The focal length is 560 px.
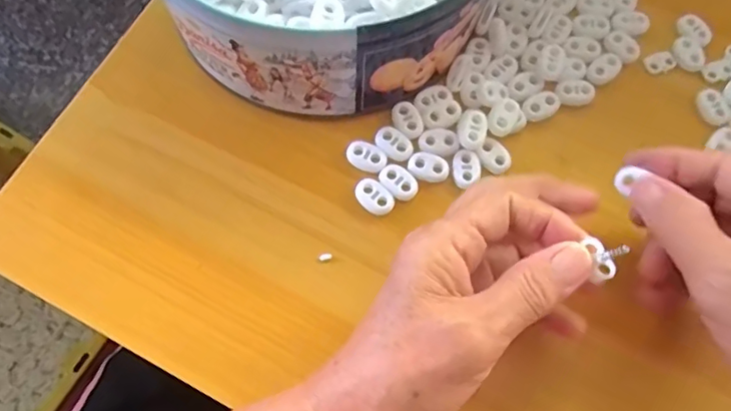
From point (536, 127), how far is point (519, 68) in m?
0.038

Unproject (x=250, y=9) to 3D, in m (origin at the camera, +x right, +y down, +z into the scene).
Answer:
(-0.054, -0.093, 0.266)

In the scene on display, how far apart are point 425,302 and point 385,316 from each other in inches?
0.73

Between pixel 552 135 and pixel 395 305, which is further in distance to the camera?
pixel 552 135

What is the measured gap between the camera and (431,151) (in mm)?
311

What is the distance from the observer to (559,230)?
24.1cm

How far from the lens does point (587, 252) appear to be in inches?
9.22

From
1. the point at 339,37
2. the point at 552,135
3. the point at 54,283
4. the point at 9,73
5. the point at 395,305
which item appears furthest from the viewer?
the point at 9,73

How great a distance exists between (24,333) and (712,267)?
0.771m

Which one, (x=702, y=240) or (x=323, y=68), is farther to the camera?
(x=323, y=68)

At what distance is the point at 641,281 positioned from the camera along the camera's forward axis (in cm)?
26.7

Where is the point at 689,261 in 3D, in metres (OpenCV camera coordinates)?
(0.136, 0.023, 0.234)

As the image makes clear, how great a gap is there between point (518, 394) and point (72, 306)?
230mm

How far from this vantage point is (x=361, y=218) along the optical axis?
30.7cm

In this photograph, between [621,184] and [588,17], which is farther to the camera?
[588,17]

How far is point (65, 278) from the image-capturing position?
0.948 feet

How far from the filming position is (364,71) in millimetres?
281

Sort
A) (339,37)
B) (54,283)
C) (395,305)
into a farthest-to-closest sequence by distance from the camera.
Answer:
(54,283), (339,37), (395,305)

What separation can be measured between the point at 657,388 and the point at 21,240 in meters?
0.331

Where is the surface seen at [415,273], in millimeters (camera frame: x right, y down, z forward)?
(20, 28, 230)

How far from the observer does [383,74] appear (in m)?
0.288

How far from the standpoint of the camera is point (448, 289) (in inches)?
8.92

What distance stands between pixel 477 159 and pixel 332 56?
10.0 centimetres
